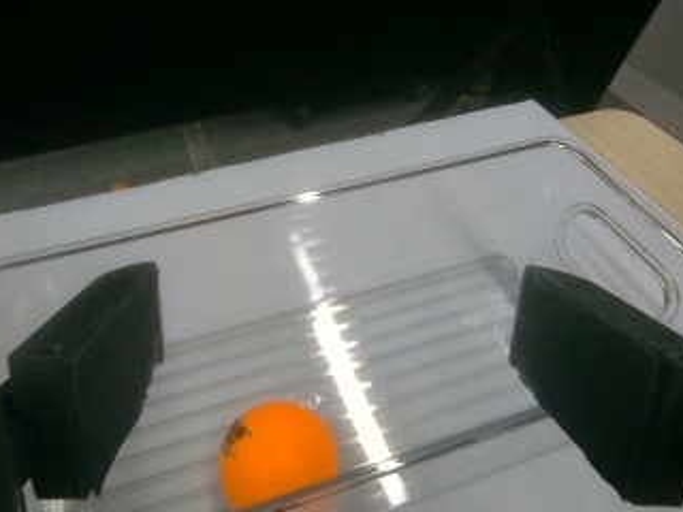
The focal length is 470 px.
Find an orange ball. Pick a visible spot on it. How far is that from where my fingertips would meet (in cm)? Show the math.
Where the fingertips would meet: at (330, 283), depth ≈ 11.2 cm
Orange ball: at (278, 453), depth ≈ 14.3 cm
Ahead = object depth − fingertip depth = 14.3 − 11.2 = 3.1 cm
Right of the fingertips ≈ -1.4 cm
Down from the fingertips ≈ 5.5 cm
Distance = √(ahead² + right² + down²) = √(3.1² + (-1.4)² + 5.5²) = 6.5 cm
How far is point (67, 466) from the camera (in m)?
0.065
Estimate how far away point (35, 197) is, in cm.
119.6
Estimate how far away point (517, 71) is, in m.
1.280
